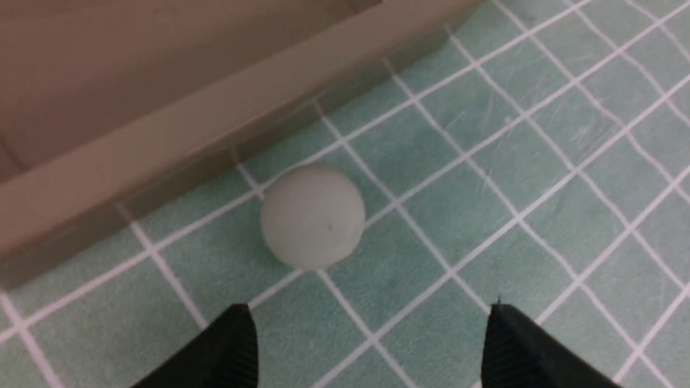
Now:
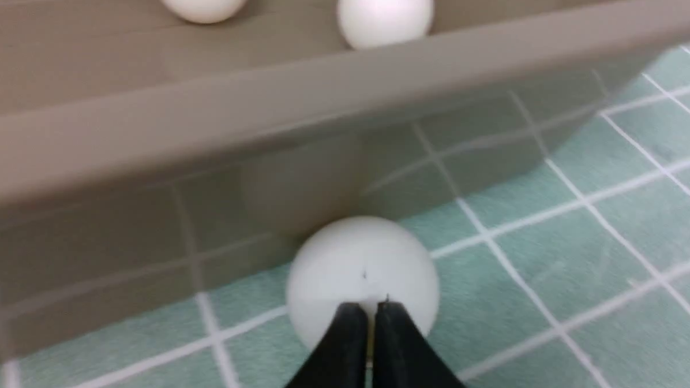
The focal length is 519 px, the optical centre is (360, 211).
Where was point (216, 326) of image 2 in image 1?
[255, 183]
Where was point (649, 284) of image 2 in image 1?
[518, 120]
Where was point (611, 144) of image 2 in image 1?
[492, 16]
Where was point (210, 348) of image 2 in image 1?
[256, 197]
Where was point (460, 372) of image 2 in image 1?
[410, 190]
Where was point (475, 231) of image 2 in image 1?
[407, 97]
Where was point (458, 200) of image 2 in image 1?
[393, 77]
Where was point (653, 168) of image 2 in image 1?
[520, 32]
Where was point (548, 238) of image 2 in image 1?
[454, 96]
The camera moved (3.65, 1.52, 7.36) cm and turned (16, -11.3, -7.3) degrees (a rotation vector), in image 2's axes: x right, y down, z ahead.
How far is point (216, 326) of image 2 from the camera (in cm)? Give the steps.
Same point in image 1: (255, 183)
Lens distortion: small
Without the rotation = (255, 183) rotated by (-16, 11.3, 7.3) degrees = (353, 322)
Parallax in x = 353 - 216 = 137 px
Pixels from centre = 353 - 360 = -7 px
Depth = (focal length * move right - pixels from centre * move ahead) / parallax = (519 * 3.65 - (-7) * 7.36) / 137 = (1894.35 - (-51.52)) / 137 = 1945.87 / 137 = 14.2 cm
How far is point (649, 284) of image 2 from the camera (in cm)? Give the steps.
Same point in image 1: (518, 120)
Lens distortion: small
Without the rotation = (518, 120) rotated by (-16, 11.3, 7.3) degrees = (640, 294)
Parallax in y = 294 - 284 = 10 px
Pixels from centre = 294 - 211 = 83 px
Depth = (focal length * move down - pixels from centre * move ahead) / parallax = (519 * 1.52 - 83 * 7.36) / 10 = (788.88 - 610.88) / 10 = 178 / 10 = 17.8 cm
